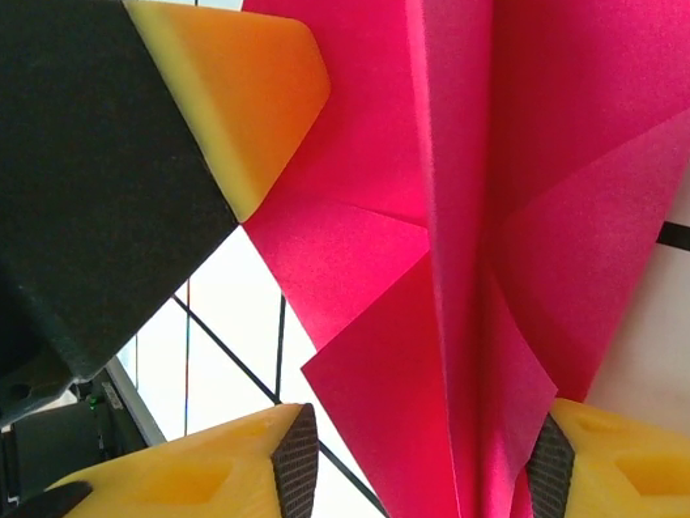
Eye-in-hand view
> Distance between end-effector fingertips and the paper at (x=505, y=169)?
2.0in
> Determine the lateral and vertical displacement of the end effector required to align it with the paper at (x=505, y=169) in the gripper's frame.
right: 0.6in, up: 1.5in
